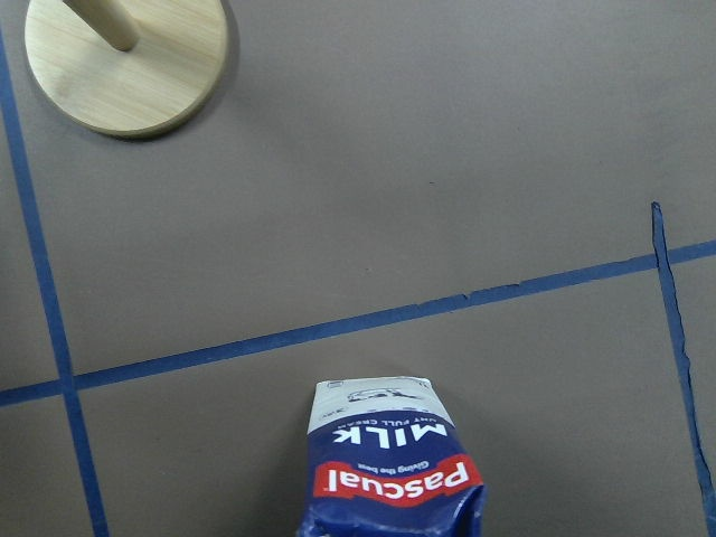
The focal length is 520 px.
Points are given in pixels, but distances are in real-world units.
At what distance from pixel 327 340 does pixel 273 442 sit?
2.98 inches

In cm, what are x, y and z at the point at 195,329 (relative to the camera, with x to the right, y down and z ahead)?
(-10.7, 3.8, 34.0)

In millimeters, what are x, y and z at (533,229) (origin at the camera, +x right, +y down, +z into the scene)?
(116, -28, 345)

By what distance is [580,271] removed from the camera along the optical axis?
1.137ft

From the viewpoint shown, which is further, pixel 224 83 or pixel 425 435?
pixel 224 83

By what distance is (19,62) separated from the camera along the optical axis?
33.5 cm

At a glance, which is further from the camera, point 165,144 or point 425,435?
point 165,144

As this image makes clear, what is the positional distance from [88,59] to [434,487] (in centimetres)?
32.1

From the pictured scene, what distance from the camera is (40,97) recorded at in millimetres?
336

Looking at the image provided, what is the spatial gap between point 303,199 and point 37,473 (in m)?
0.250

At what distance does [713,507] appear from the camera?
13.82 inches

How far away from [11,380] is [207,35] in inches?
10.09

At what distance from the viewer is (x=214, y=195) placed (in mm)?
339

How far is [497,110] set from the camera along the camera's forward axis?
34.4cm

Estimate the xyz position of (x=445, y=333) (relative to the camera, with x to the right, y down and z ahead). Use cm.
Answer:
(5.8, 4.1, 34.5)

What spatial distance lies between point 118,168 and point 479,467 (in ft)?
1.011

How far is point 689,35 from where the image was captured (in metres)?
0.346

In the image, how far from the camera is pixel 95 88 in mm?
327

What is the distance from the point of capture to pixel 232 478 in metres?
0.342

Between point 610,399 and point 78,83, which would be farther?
point 610,399

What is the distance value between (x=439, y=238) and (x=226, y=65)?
0.179 m
